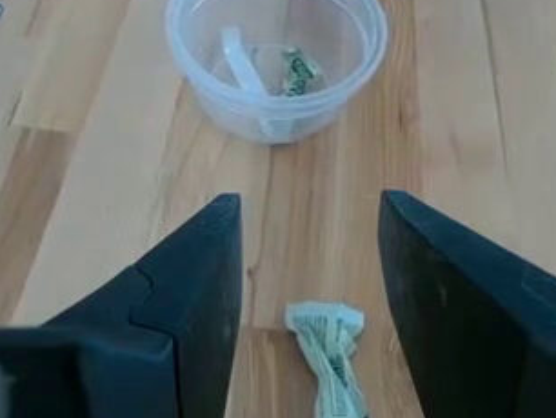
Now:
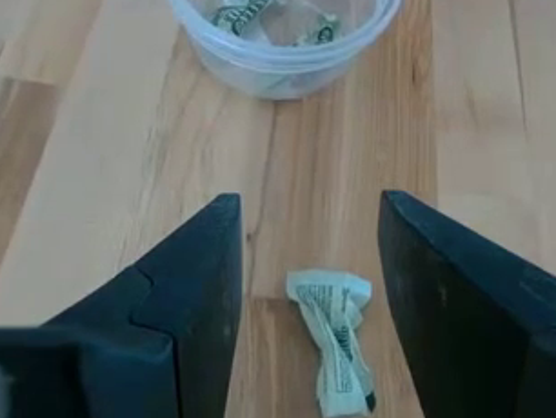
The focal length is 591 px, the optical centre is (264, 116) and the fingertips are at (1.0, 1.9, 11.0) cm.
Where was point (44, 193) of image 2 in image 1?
[58, 234]
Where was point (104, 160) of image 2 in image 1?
[114, 203]
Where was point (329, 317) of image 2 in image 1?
[324, 346]
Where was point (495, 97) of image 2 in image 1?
[477, 137]
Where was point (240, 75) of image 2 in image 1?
[240, 122]
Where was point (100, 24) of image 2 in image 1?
[110, 76]
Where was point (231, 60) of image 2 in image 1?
[231, 109]
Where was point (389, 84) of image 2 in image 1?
[378, 128]
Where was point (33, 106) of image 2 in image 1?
[48, 153]
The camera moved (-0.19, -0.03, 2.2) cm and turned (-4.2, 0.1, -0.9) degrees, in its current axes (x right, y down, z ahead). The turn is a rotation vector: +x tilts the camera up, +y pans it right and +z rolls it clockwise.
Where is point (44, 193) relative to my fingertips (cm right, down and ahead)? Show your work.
Same point in image 1: (58, 234)
Lens distortion: small
With the camera's turn undone = (58, 234) rotated by (4.2, -0.1, 0.9) degrees = (58, 186)
Shift in x = 58 − 44 = 14 px
Pixels from centre = 58 − 264 = -206 px
Depth = (focal length × move right − pixels from centre × move ahead) / shift = (591 × (-0.19) − (-206) × 2.2) / 14 = (-112.29 − (-453.2)) / 14 = 340.91 / 14 = 24.4 cm
Right of the camera = (x − centre x) × depth / focal length = (44 − 264) × 24.4 / 591 = -9.1 cm
Down from the camera = (y − centre y) × depth / focal length = (193 − 116) × 24.4 / 591 = 3.2 cm
Offset = (right, down, depth) − fingertips = (-9.1, 3.2, 24.4) − (1.0, 1.9, 11.0) = (-10.1, 1.3, 13.4) cm
If I closed now, would that point be between the fingertips? no
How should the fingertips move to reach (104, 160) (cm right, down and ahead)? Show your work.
Same point in image 1: (114, 203)
Lens distortion: small
With the camera's turn undone = (114, 203) rotated by (4.2, -0.1, 0.9) degrees = (113, 157)
Shift in x = 113 − 104 = 9 px, too small to triangulate
Depth by eye ≈ 25.9 cm
Right of the camera = (x − centre x) × depth / focal length = (104 − 264) × 25.9 / 591 = -7.0 cm
Down from the camera = (y − centre y) × depth / focal length = (160 − 116) × 25.9 / 591 = 1.9 cm
Offset = (right, down, depth) − fingertips = (-7.0, 1.9, 25.9) − (1.0, 1.9, 11.0) = (-8.0, 0.0, 14.9) cm
If I closed now, would that point be between the fingertips? no
